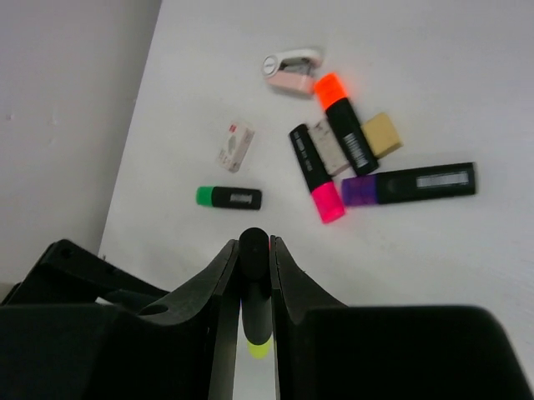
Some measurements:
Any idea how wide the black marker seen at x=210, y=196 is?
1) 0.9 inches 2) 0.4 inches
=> 1)
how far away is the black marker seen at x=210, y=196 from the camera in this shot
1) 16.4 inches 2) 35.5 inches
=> 1)
